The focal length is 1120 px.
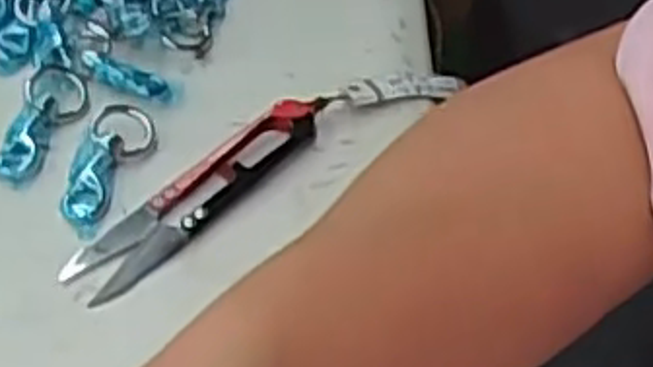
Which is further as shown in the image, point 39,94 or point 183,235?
point 39,94

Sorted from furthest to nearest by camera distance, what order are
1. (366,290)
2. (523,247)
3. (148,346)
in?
(148,346), (523,247), (366,290)

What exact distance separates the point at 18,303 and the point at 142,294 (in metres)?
0.038

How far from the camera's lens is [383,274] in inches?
10.49

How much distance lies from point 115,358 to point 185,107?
11.2 centimetres

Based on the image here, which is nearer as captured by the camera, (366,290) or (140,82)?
(366,290)

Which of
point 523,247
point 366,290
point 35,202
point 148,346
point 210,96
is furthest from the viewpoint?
point 210,96

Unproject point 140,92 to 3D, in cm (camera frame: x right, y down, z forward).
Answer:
(-6.8, -3.3, 41.1)

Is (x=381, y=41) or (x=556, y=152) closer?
(x=556, y=152)

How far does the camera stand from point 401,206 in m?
0.280

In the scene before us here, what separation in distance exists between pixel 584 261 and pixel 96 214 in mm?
157

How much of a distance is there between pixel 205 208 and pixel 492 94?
0.101 meters

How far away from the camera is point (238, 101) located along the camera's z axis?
41.9 centimetres

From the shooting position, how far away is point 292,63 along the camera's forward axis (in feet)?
1.423

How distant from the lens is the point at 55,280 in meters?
0.355

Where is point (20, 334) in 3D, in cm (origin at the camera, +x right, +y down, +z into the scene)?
(-9.3, 4.6, 34.1)

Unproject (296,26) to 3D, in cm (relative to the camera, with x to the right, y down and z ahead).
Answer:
(-1.2, -6.3, 44.5)

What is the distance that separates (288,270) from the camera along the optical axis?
0.257 meters

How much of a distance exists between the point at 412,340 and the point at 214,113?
163 mm

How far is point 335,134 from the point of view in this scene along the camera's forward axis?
16.07 inches

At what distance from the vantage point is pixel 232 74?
1.406 ft

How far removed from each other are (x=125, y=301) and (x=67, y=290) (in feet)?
0.064

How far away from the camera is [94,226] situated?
1.209 ft
